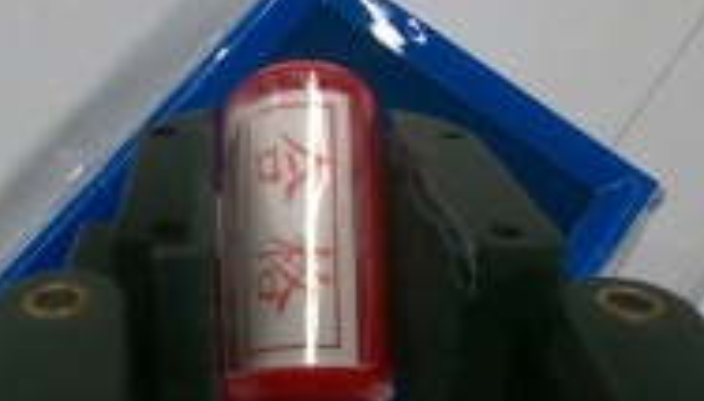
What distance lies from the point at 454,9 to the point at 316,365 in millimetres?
115

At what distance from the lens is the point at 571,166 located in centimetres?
16.2

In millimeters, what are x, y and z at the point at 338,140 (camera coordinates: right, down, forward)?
(-2, -8, 106)

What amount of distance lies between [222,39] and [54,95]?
39 mm

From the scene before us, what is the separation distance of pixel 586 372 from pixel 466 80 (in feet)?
0.324

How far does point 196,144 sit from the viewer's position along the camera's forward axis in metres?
0.105

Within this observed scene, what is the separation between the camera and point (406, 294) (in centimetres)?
10.0

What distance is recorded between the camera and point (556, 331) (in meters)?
0.083

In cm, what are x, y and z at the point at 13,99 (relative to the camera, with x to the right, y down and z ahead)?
(-7.1, -2.1, 16.5)

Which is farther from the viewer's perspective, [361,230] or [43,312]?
[361,230]

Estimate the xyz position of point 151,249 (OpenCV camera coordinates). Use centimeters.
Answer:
(-2.1, 0.5, 8.2)

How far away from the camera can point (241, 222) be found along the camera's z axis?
4.06 inches

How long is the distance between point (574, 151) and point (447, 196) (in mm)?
78

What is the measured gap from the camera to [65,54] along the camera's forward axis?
17.0cm

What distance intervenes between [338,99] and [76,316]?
0.158ft

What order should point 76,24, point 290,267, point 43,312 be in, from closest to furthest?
point 43,312, point 290,267, point 76,24

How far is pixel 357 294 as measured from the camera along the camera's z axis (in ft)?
0.330

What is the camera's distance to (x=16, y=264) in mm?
134

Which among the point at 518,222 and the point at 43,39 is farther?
the point at 43,39

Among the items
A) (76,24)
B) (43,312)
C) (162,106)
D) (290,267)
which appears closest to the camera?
(43,312)

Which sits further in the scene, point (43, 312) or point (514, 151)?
point (514, 151)

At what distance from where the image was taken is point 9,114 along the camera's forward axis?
16.3 centimetres

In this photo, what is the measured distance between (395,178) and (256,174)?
18mm
